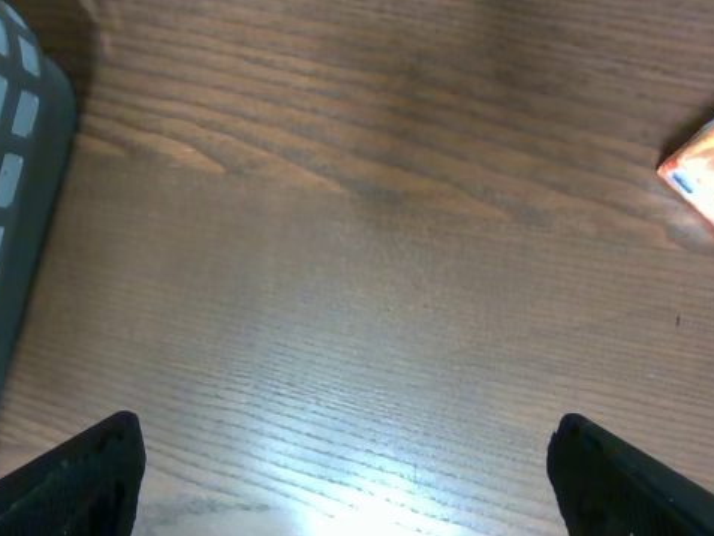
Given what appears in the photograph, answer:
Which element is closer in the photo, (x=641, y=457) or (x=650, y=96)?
(x=641, y=457)

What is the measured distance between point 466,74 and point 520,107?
0.113 ft

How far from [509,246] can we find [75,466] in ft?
0.770

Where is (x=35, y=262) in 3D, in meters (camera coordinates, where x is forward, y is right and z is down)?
(0.280, -0.191, -0.003)

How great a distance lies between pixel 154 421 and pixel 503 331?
0.208 meters

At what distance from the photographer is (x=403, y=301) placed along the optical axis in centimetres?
27.2

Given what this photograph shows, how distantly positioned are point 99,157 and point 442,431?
25.6cm

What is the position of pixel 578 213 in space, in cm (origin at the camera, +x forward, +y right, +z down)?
(26.4, 11.9, -2.9)

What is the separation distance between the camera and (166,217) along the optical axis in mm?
283

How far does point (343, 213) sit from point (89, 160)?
15.8cm

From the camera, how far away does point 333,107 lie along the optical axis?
0.275 metres

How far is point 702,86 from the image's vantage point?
10.18 inches

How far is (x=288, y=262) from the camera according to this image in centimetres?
27.7

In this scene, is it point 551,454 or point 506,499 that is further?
point 506,499

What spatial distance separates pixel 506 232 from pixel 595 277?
2.06 inches

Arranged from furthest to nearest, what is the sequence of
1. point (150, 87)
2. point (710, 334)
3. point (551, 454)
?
point (150, 87)
point (710, 334)
point (551, 454)

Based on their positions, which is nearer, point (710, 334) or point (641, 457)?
point (641, 457)

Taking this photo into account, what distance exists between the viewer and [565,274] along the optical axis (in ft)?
0.868

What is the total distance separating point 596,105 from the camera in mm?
263

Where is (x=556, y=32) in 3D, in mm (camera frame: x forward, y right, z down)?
(265, 108, -128)

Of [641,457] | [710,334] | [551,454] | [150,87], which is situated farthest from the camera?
[150,87]

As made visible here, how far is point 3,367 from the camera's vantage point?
27.9 centimetres

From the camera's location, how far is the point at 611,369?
10.32 inches
